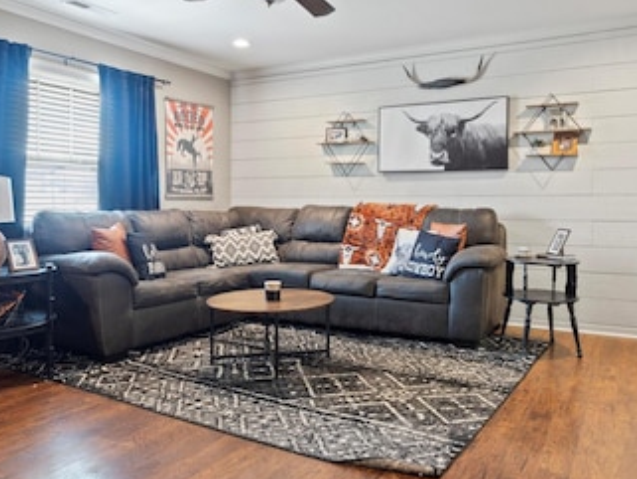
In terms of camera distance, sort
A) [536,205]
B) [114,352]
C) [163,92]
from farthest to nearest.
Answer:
1. [163,92]
2. [536,205]
3. [114,352]

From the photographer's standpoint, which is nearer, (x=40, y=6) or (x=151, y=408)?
(x=151, y=408)

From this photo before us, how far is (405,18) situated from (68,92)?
286 cm

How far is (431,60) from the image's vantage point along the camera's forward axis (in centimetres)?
483

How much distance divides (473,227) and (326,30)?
2116mm

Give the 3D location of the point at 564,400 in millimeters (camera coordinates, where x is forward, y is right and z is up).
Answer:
(2772, 1335, -861)

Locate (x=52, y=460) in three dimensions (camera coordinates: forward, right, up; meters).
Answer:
(2.33, -1.07, -0.89)

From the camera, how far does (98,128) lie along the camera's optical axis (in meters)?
4.76

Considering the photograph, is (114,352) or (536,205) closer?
(114,352)

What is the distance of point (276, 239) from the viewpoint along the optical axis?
209 inches

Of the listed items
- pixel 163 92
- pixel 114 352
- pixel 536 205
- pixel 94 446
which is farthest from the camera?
pixel 163 92

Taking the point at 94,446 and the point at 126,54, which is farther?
the point at 126,54

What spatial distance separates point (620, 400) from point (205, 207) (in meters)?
4.38

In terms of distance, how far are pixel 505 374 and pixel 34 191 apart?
12.4 feet

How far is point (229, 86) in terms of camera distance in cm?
608

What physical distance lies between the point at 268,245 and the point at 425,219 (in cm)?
153

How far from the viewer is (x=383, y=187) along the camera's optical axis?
5.17 metres

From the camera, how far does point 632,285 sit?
13.1 feet

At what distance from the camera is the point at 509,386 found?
9.71 ft

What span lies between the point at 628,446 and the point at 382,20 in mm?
3456

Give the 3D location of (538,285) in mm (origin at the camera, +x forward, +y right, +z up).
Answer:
(4386, 1903, -385)

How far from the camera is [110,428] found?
2.61 metres

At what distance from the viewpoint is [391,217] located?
4.75m
